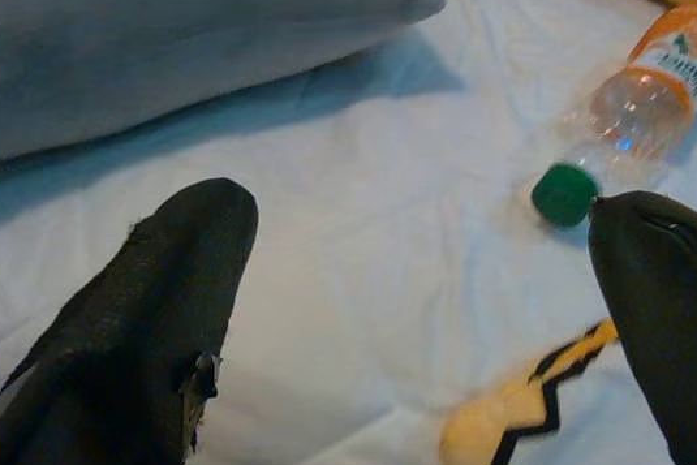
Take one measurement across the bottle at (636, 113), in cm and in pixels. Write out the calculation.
Physical size ~ 5.2 cm
Edges: (599, 86), (675, 143)
Size in pixels = sqrt((675 - 599)**2 + (143 - 86)**2) = 95 px
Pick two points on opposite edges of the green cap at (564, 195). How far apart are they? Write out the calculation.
Physical size ~ 3.1 cm
Edges: (546, 220), (583, 171)
Size in pixels = sqrt((583 - 546)**2 + (220 - 171)**2) = 61 px
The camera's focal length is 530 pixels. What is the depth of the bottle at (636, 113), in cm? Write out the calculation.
Depth = focal length * physical size / size in pixels = 530 * 5.2 / 95 = 29.0 cm
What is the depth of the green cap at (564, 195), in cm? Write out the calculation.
Depth = focal length * physical size / size in pixels = 530 * 3.1 / 61 = 26.9 cm
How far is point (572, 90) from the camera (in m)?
0.36
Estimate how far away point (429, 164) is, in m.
0.32
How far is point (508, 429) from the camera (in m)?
0.21
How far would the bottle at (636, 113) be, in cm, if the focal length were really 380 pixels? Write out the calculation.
Depth = focal length * physical size / size in pixels = 380 * 5.2 / 95 = 20.8 cm
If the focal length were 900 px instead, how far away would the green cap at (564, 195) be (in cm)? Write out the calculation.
Depth = focal length * physical size / size in pixels = 900 * 3.1 / 61 = 45.7 cm
